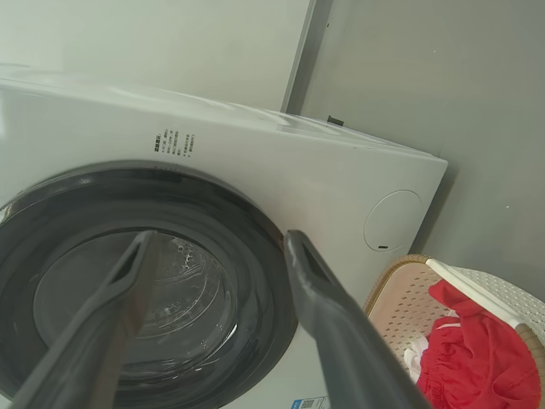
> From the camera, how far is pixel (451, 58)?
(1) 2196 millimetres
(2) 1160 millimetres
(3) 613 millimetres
(3)
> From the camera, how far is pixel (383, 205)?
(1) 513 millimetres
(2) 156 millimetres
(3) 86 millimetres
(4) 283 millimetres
(1)
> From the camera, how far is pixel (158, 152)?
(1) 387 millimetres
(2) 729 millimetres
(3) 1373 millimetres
(1)
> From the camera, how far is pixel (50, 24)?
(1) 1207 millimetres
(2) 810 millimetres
(2)
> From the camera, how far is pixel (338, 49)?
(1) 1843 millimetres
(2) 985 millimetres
(2)
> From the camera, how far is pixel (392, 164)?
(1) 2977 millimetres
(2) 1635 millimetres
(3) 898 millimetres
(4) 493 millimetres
(4)
